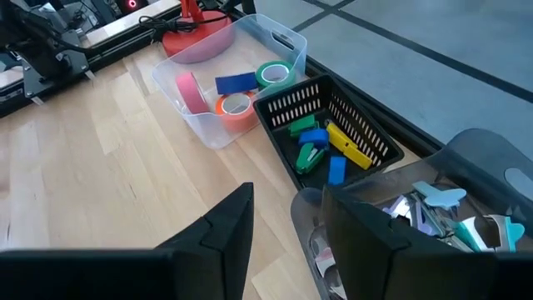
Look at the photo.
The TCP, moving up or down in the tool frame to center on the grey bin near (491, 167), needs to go 4.6 cm down.
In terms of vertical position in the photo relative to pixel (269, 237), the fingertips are further up.
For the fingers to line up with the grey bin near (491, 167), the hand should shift 19.4 cm right.
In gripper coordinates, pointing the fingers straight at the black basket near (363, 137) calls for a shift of 10.3 cm right and 4.4 cm down.
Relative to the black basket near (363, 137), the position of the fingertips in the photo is lower.
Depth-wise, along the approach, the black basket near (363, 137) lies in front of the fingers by 20.6 cm.
